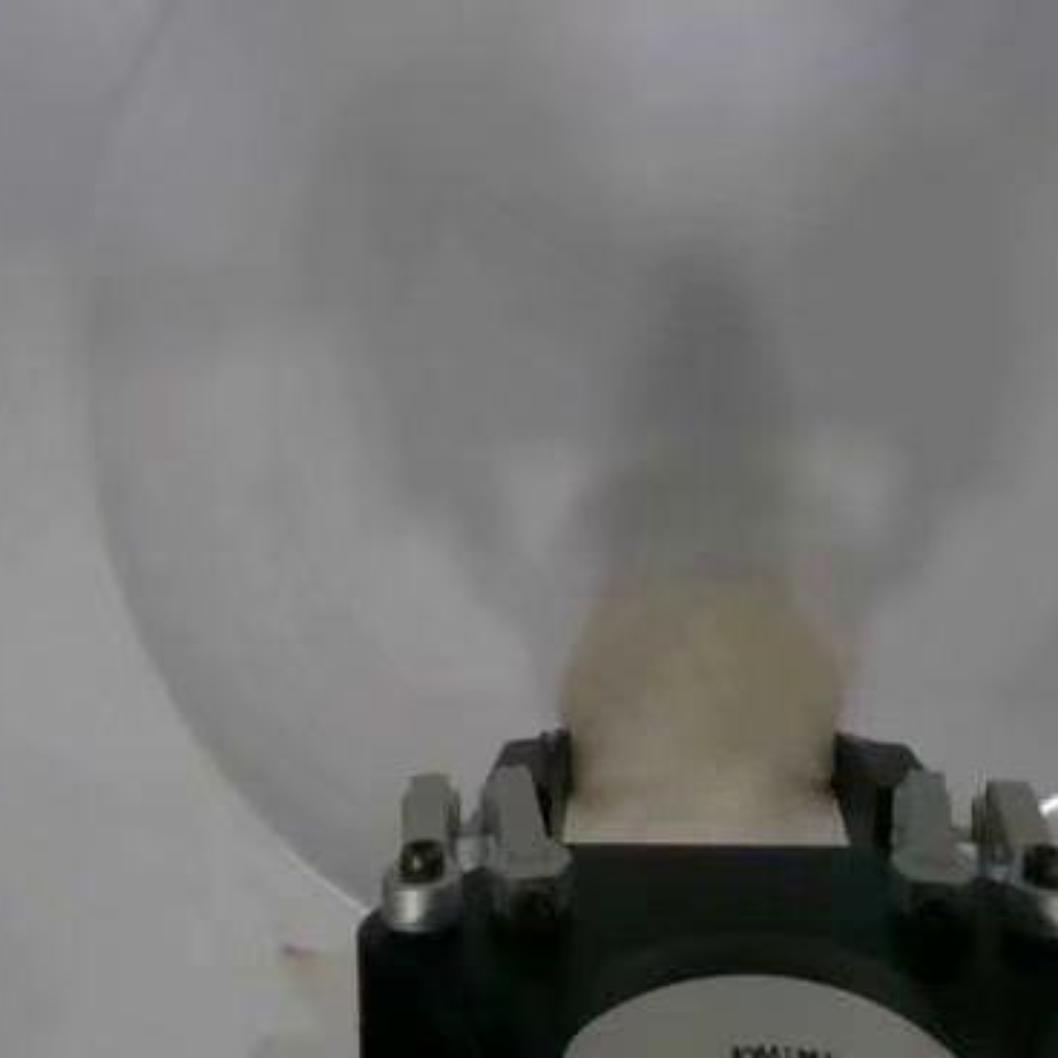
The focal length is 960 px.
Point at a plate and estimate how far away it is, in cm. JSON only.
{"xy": [306, 435], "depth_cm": 24.0}
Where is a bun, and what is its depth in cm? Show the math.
Position in the image: (702, 694)
Endpoints: (562, 710), (840, 710)
Size in pixels = 840 - 562 = 278 px
True size: about 7.6 cm
Distance = focal length * true size / size in pixels = 960 * 7.6 / 278 = 26.2 cm
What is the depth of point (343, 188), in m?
0.234
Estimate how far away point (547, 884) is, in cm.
15.0
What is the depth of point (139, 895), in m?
0.252
